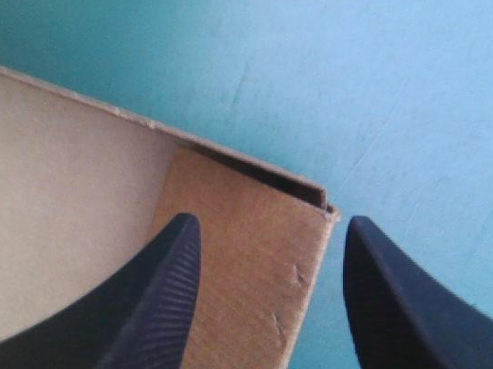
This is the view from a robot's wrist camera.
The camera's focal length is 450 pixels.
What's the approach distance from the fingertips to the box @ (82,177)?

13.4 centimeters.

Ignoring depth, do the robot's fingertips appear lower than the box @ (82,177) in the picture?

Yes.

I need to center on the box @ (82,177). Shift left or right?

Left.

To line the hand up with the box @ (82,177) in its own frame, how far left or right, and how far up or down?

Left 11.0 centimeters, down 4.7 centimeters.

